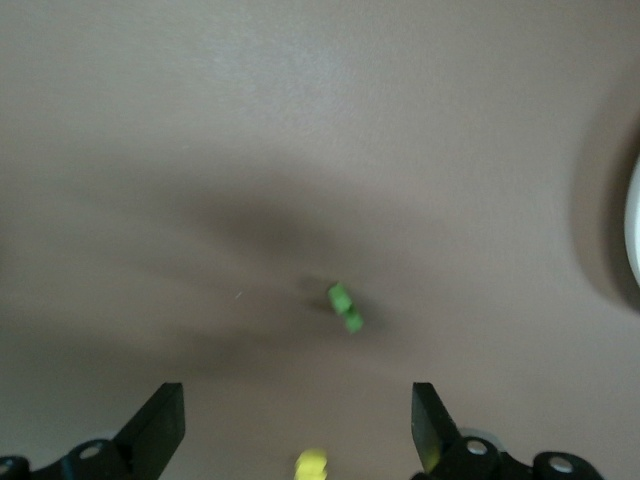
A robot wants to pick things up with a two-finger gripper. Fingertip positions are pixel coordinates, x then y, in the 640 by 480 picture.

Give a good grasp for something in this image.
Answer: [[323, 317], [367, 290]]

